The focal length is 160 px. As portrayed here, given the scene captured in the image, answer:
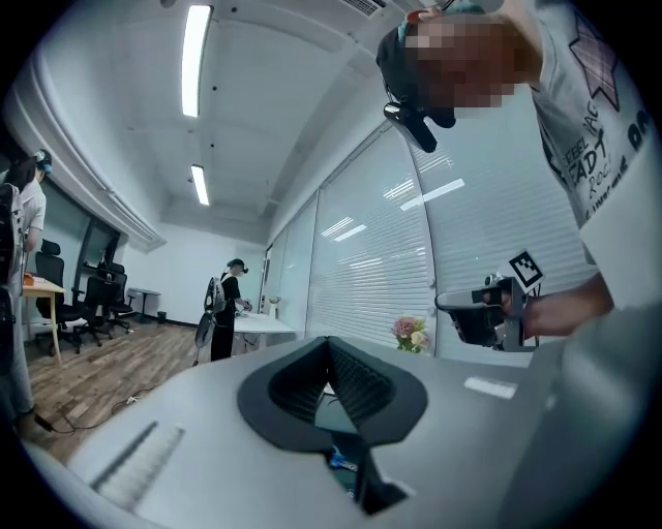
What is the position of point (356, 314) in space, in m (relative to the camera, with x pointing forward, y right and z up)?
(0.868, 0.162, -0.305)

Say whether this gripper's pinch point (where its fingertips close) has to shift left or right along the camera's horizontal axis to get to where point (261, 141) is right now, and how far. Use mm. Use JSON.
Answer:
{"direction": "left", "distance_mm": 1123}

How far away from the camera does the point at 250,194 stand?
354.4cm

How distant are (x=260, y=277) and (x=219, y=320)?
102.00 inches

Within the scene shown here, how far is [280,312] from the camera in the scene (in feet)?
6.89

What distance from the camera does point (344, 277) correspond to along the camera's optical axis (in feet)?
3.37

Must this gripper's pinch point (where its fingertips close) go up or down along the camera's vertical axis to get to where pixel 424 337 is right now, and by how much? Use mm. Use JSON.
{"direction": "down", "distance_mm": 183}

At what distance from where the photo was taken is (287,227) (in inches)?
110.15

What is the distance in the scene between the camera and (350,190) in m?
1.20

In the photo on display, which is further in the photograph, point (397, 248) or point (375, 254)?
point (375, 254)

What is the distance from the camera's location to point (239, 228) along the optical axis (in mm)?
4093

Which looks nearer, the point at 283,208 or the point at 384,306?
the point at 384,306

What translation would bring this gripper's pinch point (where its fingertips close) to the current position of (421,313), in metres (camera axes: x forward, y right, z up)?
(0.434, 0.358, -0.150)

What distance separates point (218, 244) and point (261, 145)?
284.6 cm

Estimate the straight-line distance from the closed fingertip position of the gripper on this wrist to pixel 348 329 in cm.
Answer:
87.1

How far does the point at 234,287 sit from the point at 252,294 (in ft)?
7.82

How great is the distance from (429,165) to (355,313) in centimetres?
88.4

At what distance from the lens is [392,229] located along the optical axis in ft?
2.51

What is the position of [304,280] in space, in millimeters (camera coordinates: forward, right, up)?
(1581, -244, -191)

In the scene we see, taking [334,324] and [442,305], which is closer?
[442,305]

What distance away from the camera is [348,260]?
1039mm

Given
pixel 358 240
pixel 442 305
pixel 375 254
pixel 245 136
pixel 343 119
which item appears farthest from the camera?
pixel 245 136

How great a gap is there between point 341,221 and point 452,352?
107.1cm

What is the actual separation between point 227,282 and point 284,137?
2.35 metres

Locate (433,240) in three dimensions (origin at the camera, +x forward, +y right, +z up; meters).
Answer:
(0.567, 0.433, 0.090)

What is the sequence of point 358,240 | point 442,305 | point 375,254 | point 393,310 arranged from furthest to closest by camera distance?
1. point 358,240
2. point 375,254
3. point 393,310
4. point 442,305

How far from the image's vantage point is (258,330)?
56.13 inches
